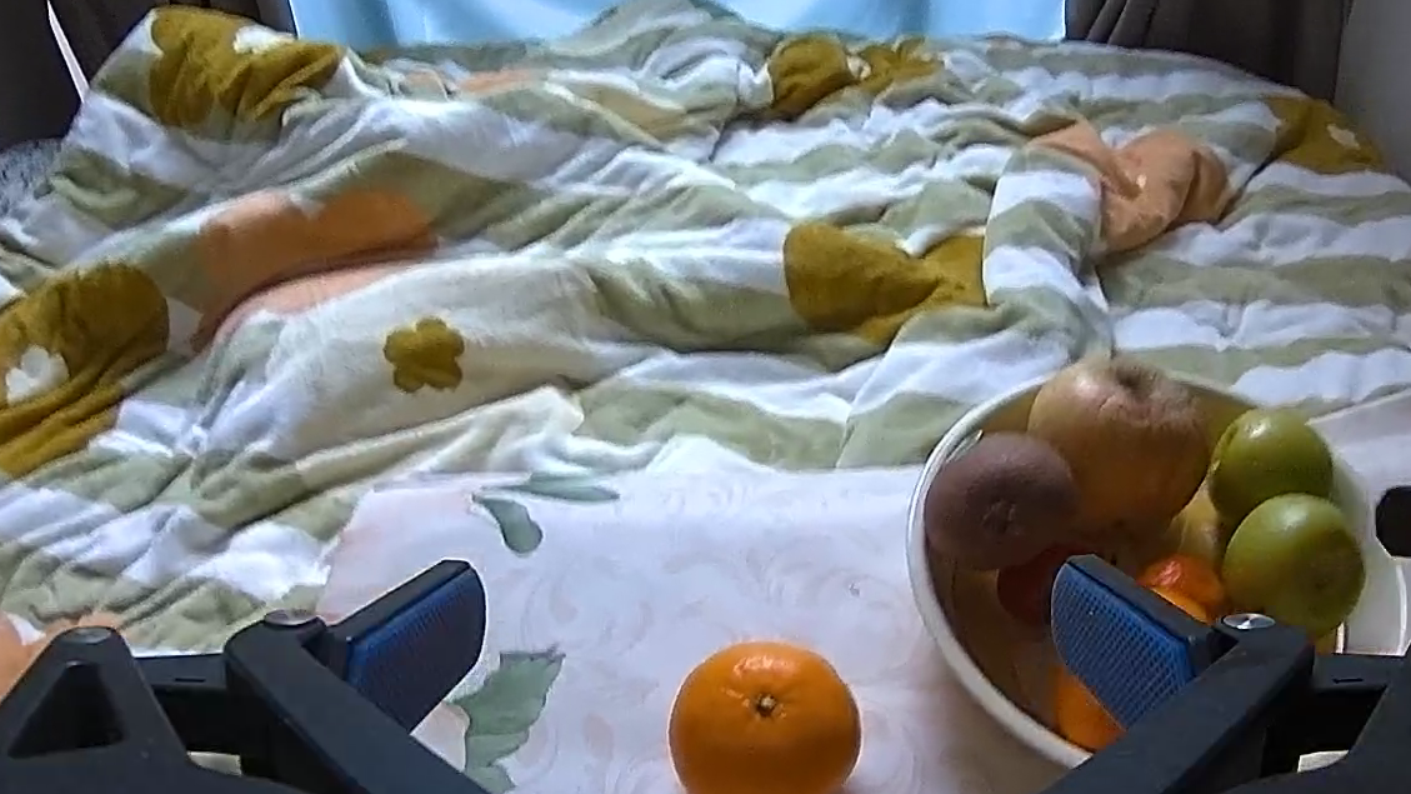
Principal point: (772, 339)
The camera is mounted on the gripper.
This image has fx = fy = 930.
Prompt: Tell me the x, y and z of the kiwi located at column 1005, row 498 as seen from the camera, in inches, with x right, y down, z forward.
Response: (3.0, 1.8, 11.4)

